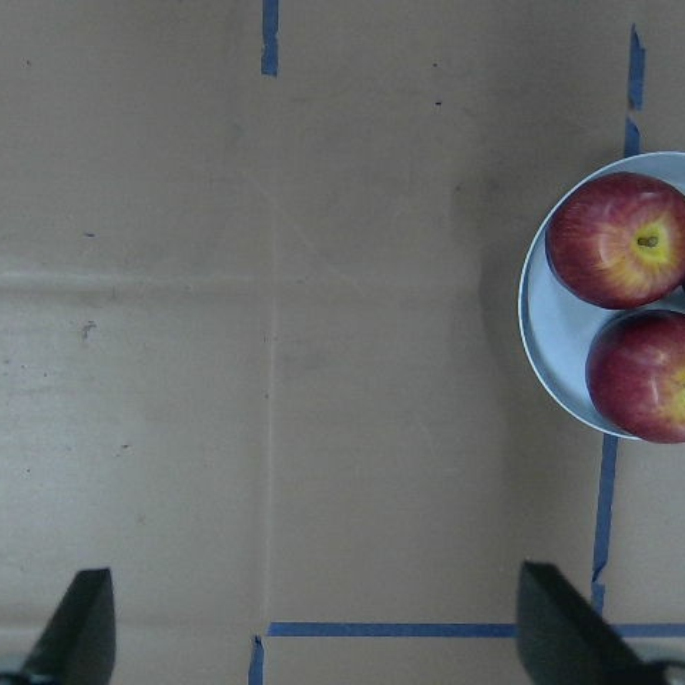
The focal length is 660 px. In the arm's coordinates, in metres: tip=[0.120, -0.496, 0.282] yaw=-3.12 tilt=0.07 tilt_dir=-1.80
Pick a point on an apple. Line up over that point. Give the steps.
Apple: pixel (622, 239)
Going straight down, the gripper lands at: (275, 410)
Offset right in the picture ≈ 0.189 m
Offset up in the picture ≈ 0.100 m
Picture right, in the arm's axes = (cos(yaw), sin(yaw)) = (cos(-3.12), sin(-3.12)) = (-1.000, -0.022)
Picture up, in the arm's axes = (-sin(yaw), cos(yaw)) = (0.022, -1.000)
Move = offset right * picture right + offset up * picture up = 0.189 * (-1.000, -0.022) + 0.100 * (0.022, -1.000) = (-0.187, -0.104) m
New position = tip + move = (0.120, -0.496) + (-0.187, -0.104) = (-0.067, -0.600) m
Length of the move = sqrt((-0.187)^2 + (-0.104)^2) = 0.214 m
Lined up before moving (within 0.02 m)? 0.214 >= 0.02, so no
